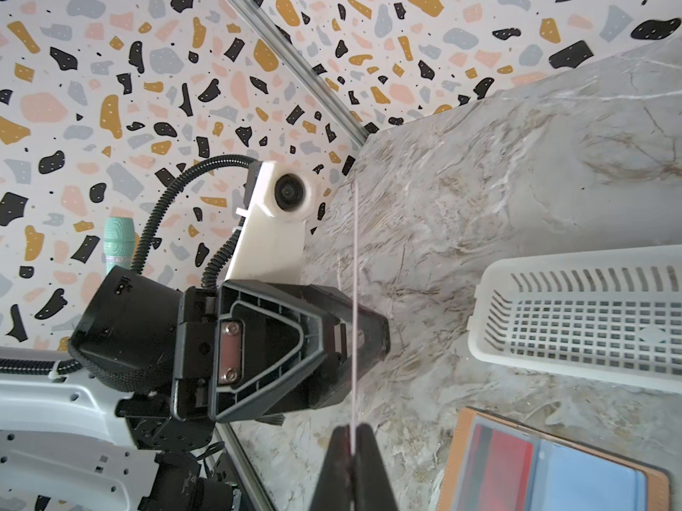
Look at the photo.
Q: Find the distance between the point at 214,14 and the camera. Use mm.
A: about 742 millimeters
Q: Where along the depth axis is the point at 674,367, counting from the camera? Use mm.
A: about 249 millimeters
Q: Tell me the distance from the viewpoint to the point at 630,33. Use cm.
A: about 44.0 centimeters
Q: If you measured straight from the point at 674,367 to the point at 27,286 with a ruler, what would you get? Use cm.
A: about 89.7 centimeters
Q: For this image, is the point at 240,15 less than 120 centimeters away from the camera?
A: yes
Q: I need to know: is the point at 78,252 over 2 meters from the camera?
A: no
